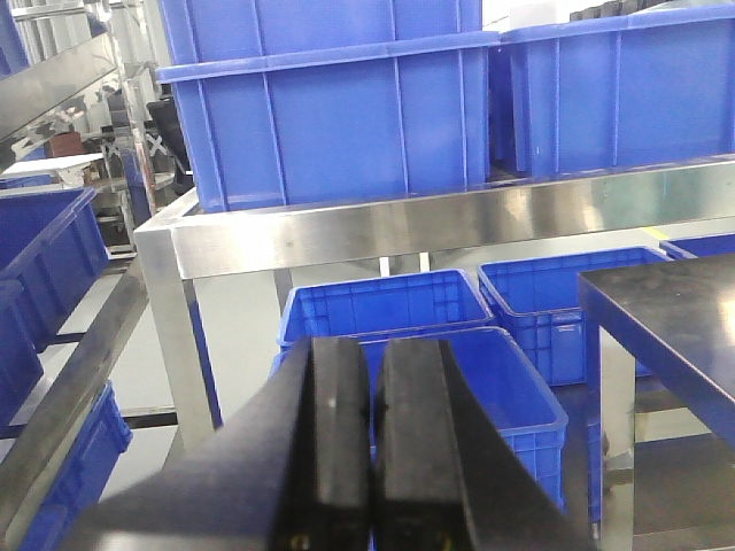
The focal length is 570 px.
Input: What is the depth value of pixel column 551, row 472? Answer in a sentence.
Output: The depth of pixel column 551, row 472 is 31.9 inches.
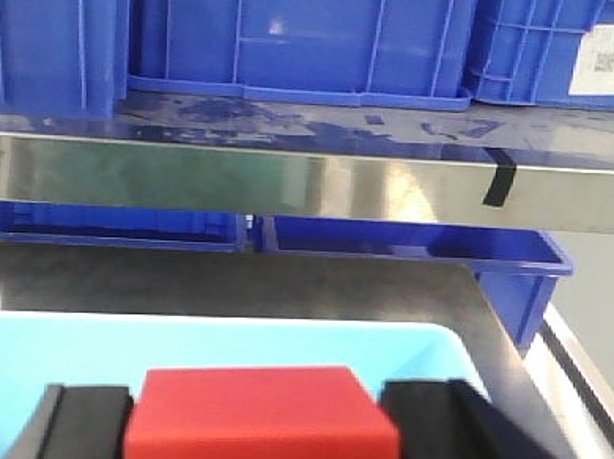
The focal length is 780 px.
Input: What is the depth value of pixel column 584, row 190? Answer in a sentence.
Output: The depth of pixel column 584, row 190 is 26.4 inches.
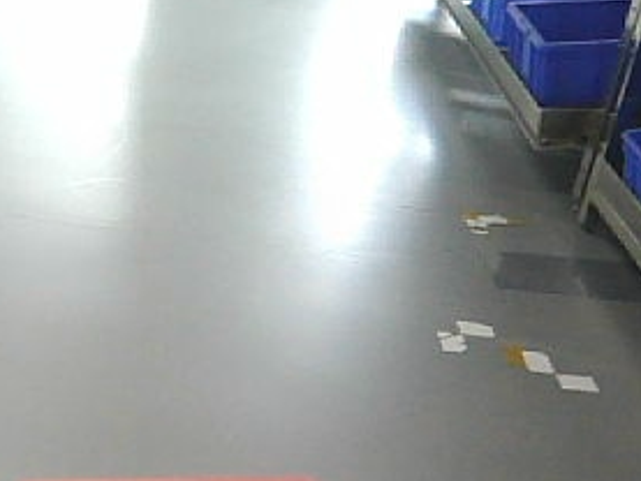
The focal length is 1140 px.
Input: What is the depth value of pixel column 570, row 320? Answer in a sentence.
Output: The depth of pixel column 570, row 320 is 93.0 inches.
